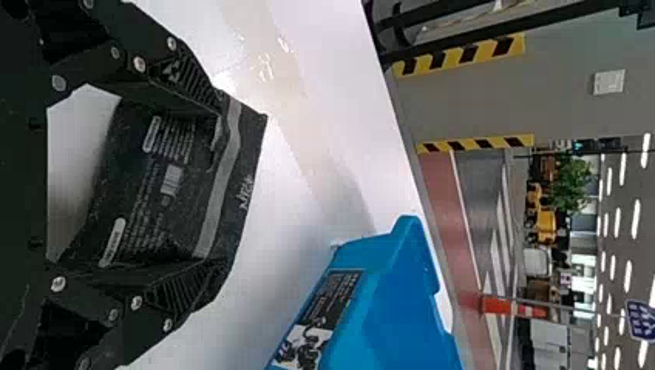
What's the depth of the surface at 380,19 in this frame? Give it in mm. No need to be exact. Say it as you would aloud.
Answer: two thousand one hundred forty-seven millimetres
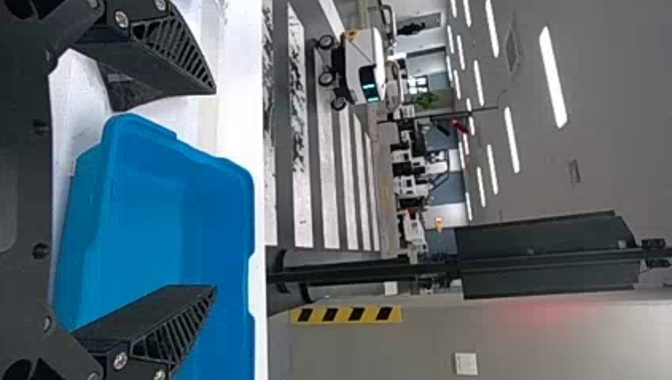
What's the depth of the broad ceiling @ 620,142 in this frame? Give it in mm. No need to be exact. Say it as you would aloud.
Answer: three thousand twenty millimetres
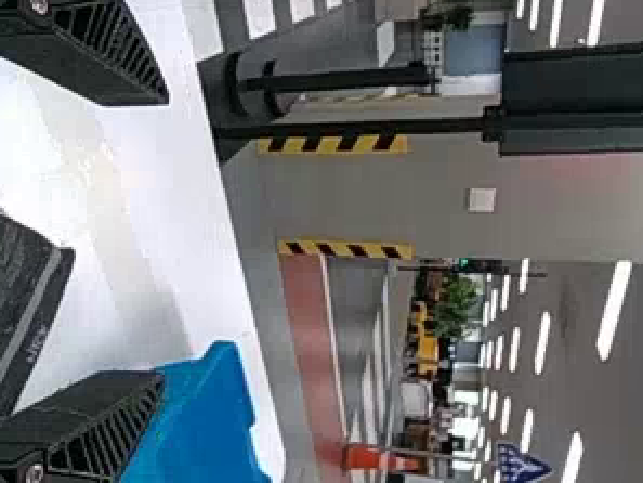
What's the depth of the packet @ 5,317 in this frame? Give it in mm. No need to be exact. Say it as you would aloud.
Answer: two hundred fifty millimetres
